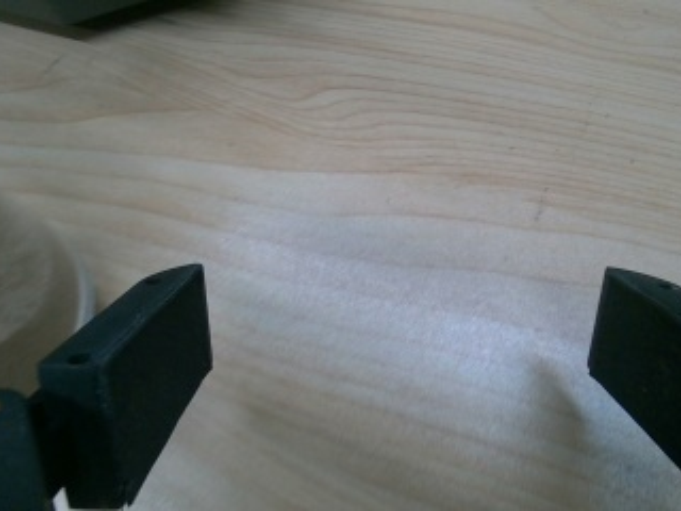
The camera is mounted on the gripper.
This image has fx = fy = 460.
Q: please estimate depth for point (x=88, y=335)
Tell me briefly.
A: The z-distance from the camera to point (x=88, y=335) is 70 millimetres.
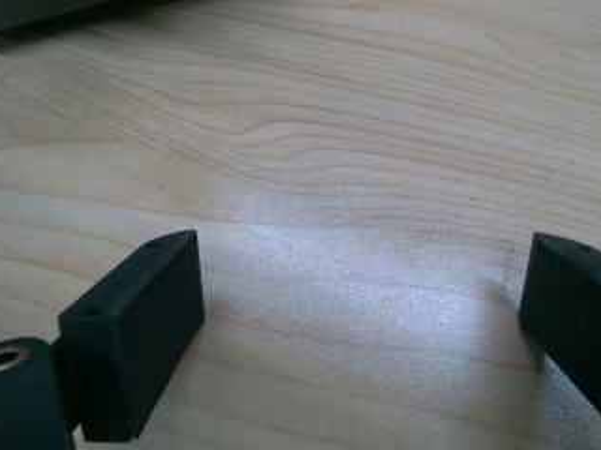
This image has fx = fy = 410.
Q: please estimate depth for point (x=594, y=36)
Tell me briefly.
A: The z-distance from the camera to point (x=594, y=36) is 175 millimetres.
